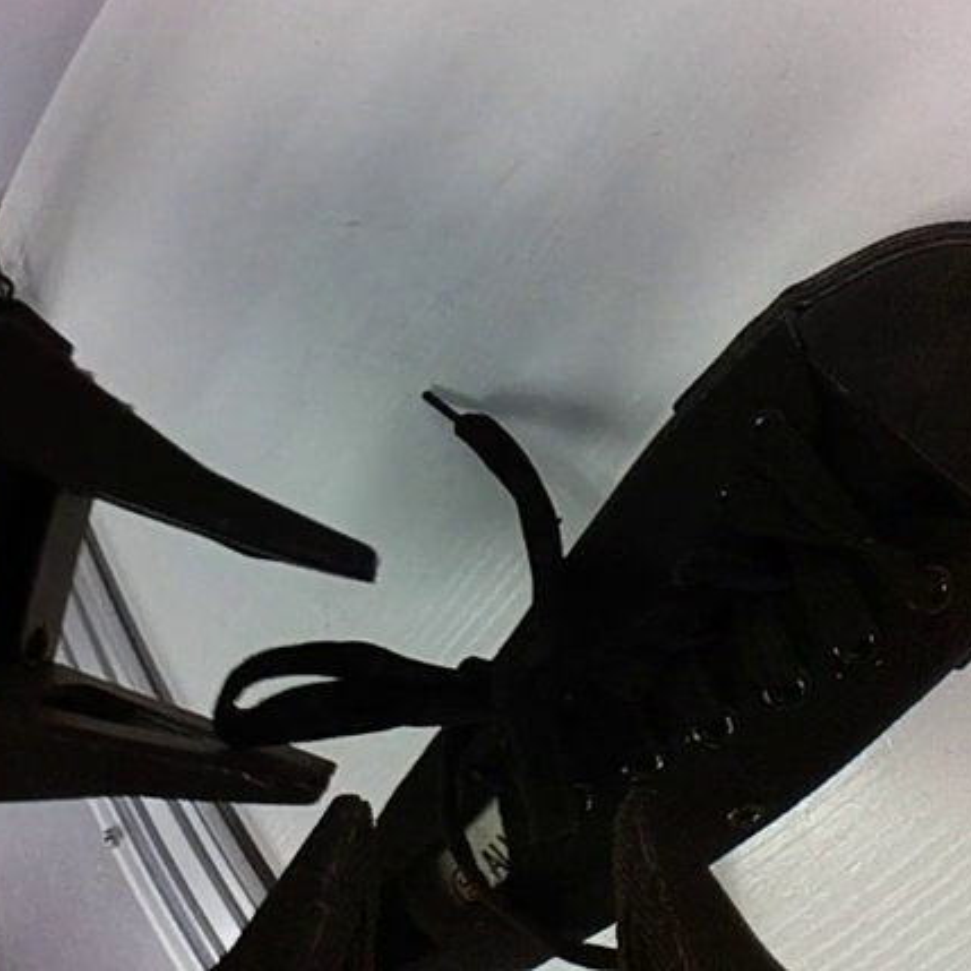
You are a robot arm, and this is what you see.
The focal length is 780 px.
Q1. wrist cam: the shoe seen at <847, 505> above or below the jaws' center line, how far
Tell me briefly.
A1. I'd say 1.5 centimetres up.

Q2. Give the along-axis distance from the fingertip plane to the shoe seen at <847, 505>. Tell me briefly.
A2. 5.3 centimetres along the approach axis.

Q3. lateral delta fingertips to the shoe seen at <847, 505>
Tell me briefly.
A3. Best guess: 6.3 centimetres right.

